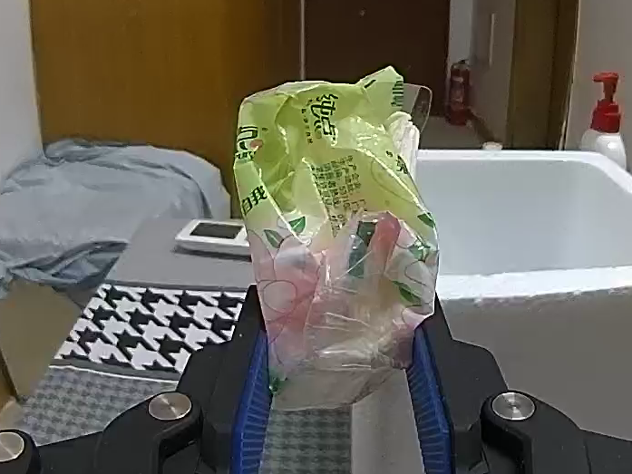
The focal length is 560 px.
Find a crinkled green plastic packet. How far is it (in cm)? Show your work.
Pixel: (342, 230)
Opposite edges: (252, 255), (434, 222)
Span in pixels = sqrt((434 - 252)^2 + (255 - 222)^2) = 185 px
Physical span: about 3.8 cm
Depth = focal length * physical span / span in pixels = 560 * 3.8 / 185 = 11.5 cm
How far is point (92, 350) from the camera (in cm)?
39.2
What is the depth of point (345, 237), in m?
0.111
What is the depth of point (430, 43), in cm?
395.4
